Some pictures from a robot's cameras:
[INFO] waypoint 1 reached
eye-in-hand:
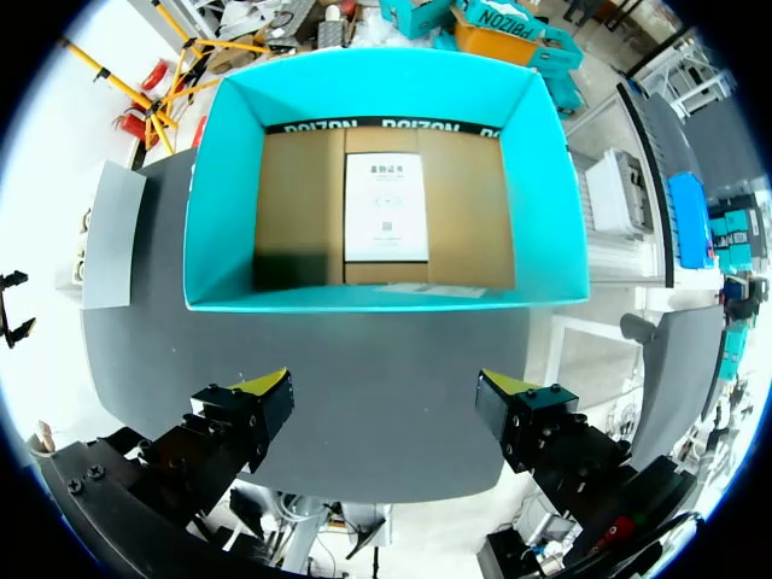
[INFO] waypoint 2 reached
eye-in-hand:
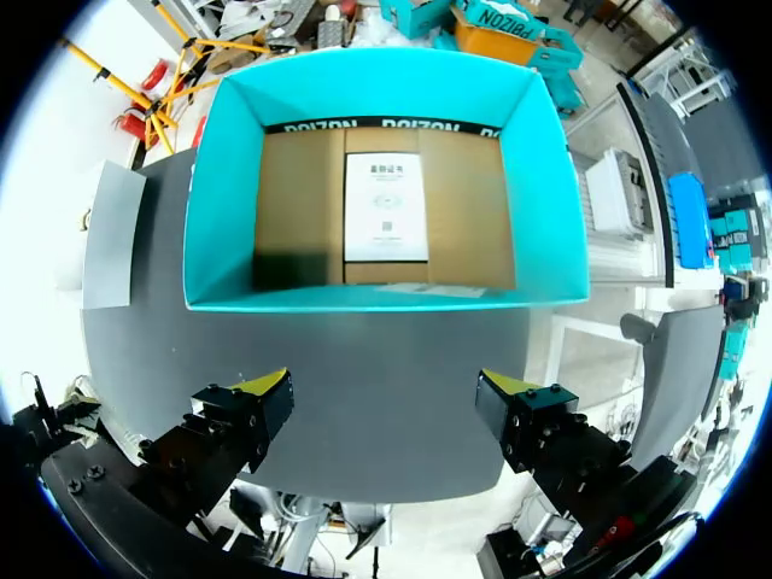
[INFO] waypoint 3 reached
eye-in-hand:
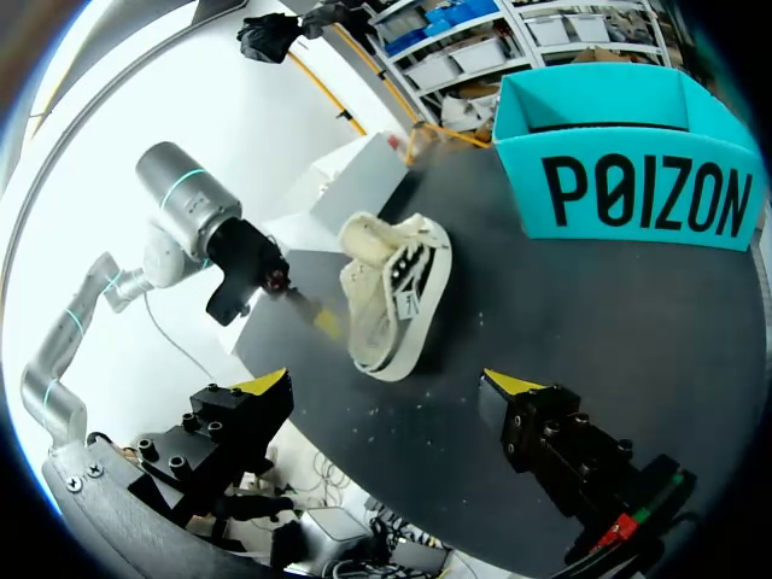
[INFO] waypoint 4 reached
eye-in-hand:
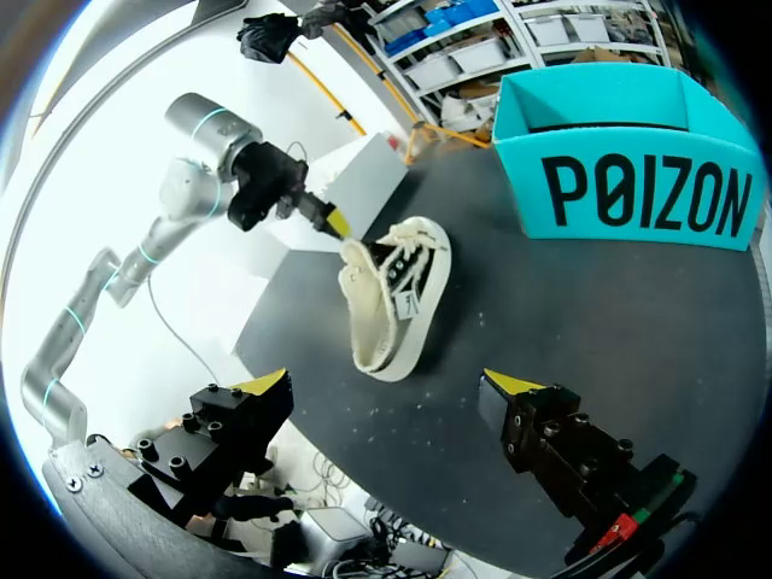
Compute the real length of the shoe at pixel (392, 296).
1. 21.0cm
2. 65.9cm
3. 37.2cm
1.
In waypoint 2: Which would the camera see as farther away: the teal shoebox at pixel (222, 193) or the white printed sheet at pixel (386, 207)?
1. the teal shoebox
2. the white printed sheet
2.
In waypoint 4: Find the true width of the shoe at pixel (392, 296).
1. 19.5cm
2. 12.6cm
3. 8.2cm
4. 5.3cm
2.
